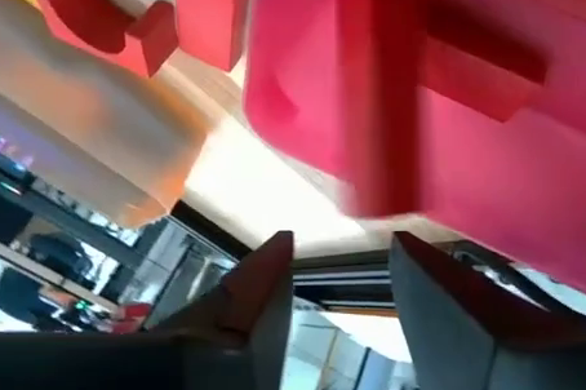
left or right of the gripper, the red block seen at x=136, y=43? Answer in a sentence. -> In the photo, the red block seen at x=136, y=43 is found to the left of the gripper.
